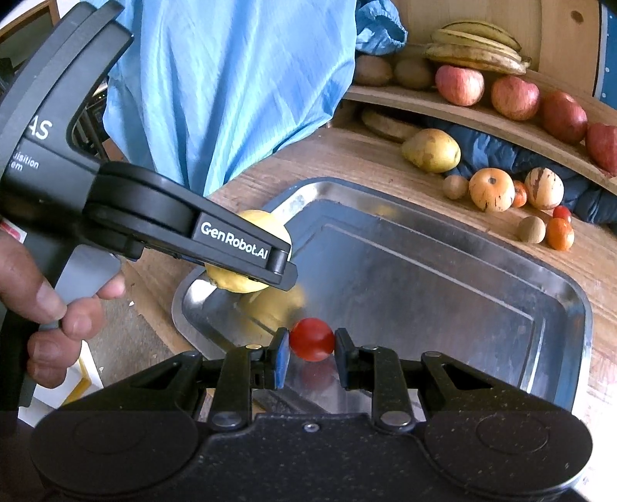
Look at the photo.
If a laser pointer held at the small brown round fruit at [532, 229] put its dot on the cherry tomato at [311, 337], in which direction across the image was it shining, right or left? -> left
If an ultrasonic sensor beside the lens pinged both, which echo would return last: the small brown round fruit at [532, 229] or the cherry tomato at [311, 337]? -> the small brown round fruit
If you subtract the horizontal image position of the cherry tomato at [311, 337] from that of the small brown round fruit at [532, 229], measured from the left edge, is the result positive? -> yes
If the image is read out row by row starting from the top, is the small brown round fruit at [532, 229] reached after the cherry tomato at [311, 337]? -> no
